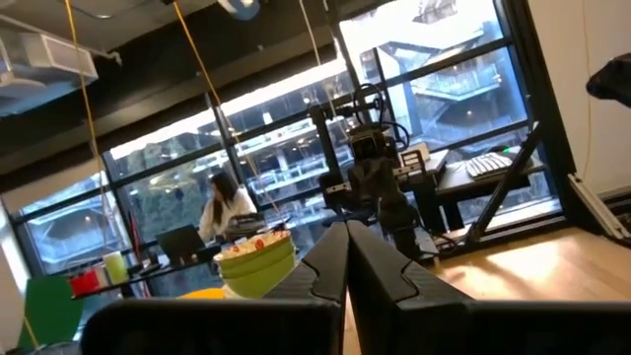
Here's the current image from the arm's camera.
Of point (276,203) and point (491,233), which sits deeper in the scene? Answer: point (276,203)
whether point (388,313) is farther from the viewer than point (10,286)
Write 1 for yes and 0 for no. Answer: 0
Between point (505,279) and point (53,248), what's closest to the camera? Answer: point (505,279)
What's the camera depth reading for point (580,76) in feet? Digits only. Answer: 7.8
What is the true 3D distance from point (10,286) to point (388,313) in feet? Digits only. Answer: 15.3
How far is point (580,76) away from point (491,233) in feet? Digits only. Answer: 8.1
